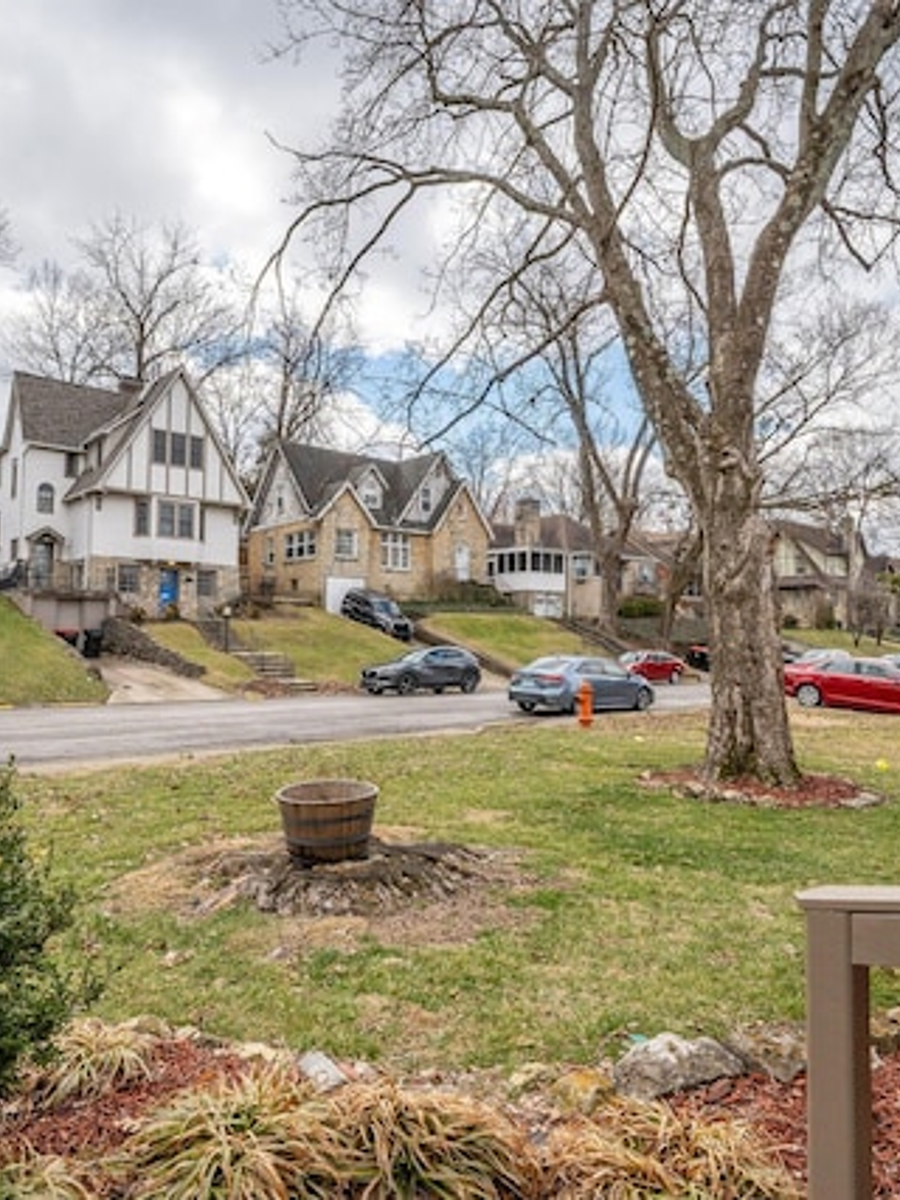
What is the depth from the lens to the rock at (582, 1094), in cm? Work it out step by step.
Edge pixels: (550, 1090), (614, 1090)
Real span across the view: about 24.9 cm
Span in pixels = 614 - 550 = 64 px
Focal length: about 850 px
Distance = focal length * real span / span in pixels = 850 * 24.9 / 64 = 330.7 cm
